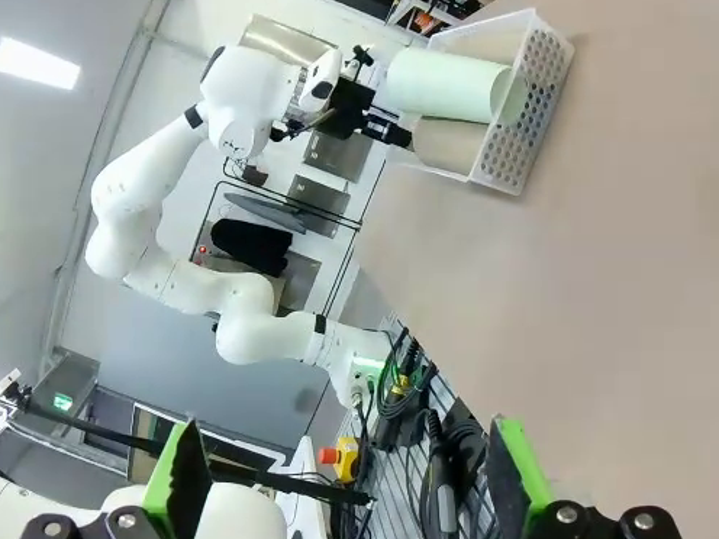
Relative to the camera, the spot at pixel (297, 141) sits at a depth of 3.97 m.
Of the spot at pixel (21, 138) and the spot at pixel (268, 178), nearest the camera position is the spot at pixel (21, 138).
The distance from the camera to the spot at pixel (2, 22) is 1.74 m.
The distance between the lens and the spot at pixel (163, 26) is 3.61 m.
A string stretched from the spot at pixel (121, 57) to the spot at pixel (2, 22) would measure 1.53 m.
The spot at pixel (121, 57) sits 3.21 m from the camera.
From the lens, the spot at pixel (250, 407) is about 4.30 m away.
